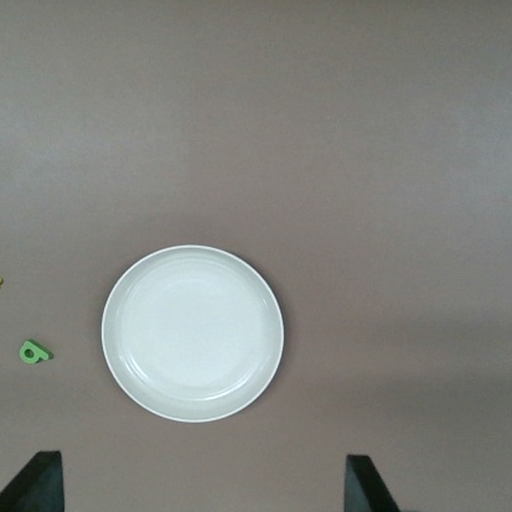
Where is the beige plate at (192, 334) left-right relative to the gripper fingers, and how far? Report lengths in m. Round it.
=> Left: 0.04 m.
Going 0.2 m along the direction the fingers point: short of the beige plate still? Write 1 for yes and 0 for no.
=> 1
